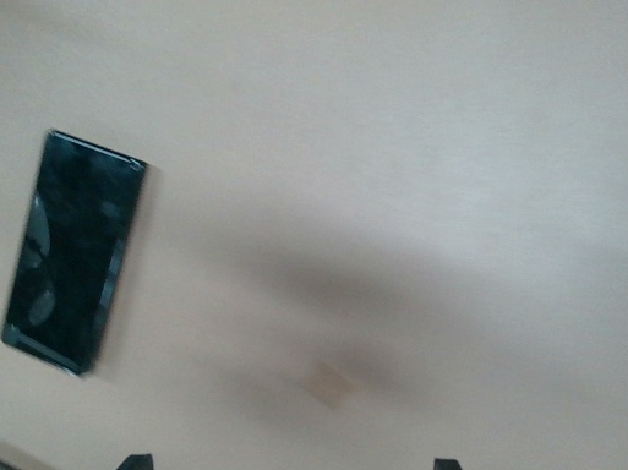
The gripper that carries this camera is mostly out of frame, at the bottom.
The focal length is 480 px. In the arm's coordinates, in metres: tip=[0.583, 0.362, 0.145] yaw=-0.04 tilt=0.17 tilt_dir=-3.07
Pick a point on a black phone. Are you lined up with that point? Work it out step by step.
Black phone: at (87, 189)
Spot straight below the gripper: (348, 355)
Error right in the picture ≈ -0.177 m
Error up in the picture ≈ 0.113 m
Picture right, in the arm's axes = (cos(yaw), sin(yaw)) = (cos(-0.04), sin(-0.04)) = (0.999, -0.040)
Picture up, in the arm's axes = (-sin(yaw), cos(yaw)) = (0.040, 0.999)
Move = error right * picture right + error up * picture up = -0.177 * (0.999, -0.040) + 0.113 * (0.040, 0.999) = (-0.172, 0.120) m
Target = tip + move = (0.583, 0.362) + (-0.172, 0.120) = (0.411, 0.482) m
Length of the move = sqrt((-0.172)^2 + 0.120^2) = 0.210 m
Lined up (within 0.02 m)? 0.210 >= 0.02, so no
